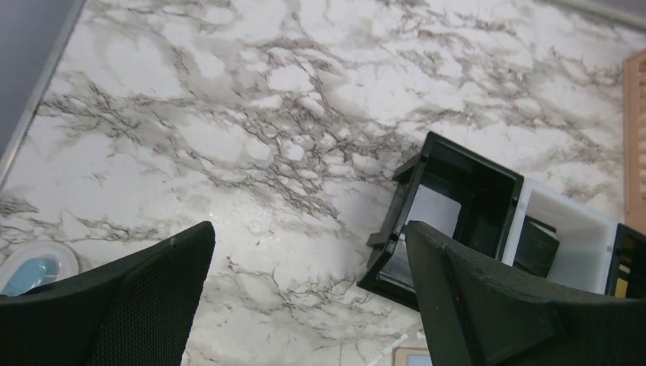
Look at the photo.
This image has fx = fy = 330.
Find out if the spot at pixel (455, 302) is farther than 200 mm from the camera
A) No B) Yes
A)
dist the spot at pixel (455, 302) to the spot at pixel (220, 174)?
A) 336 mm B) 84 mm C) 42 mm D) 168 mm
A)
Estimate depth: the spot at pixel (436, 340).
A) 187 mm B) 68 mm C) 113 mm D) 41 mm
C)
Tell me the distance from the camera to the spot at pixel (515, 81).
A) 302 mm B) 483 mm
B)
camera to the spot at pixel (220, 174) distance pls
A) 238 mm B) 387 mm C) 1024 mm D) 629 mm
B)
